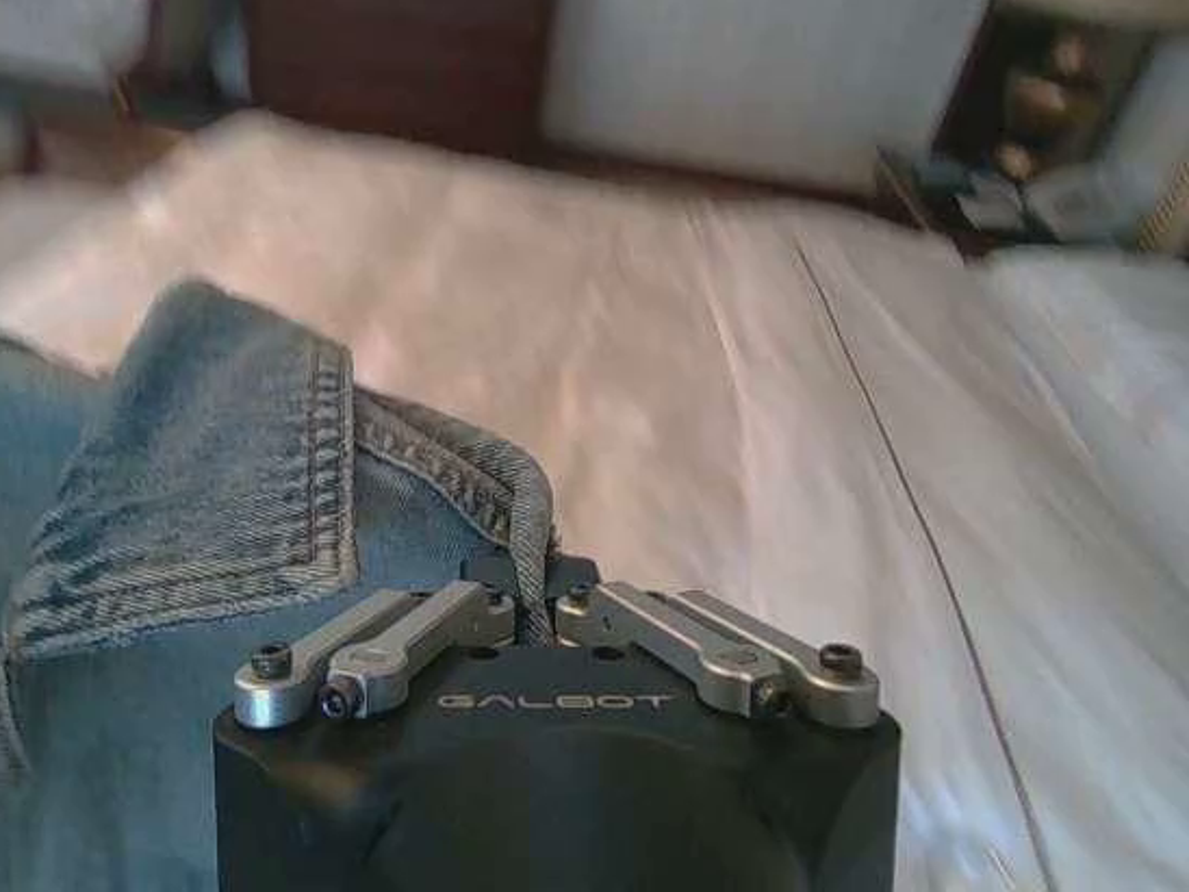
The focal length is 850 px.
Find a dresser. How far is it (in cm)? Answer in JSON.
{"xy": [395, 24], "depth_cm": 307.5}
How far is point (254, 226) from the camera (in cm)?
145.4
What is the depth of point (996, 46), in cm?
311.0
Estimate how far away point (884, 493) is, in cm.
94.1
